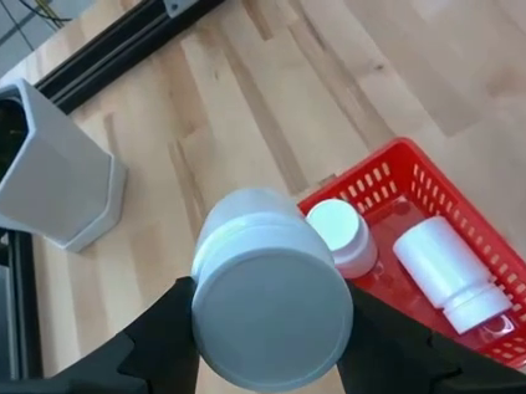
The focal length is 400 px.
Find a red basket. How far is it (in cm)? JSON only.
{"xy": [394, 187], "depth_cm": 31.1}
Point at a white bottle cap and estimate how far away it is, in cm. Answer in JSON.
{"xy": [333, 218], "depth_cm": 26.4}
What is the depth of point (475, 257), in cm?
25.6
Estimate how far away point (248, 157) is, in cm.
39.6
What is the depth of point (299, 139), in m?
0.377
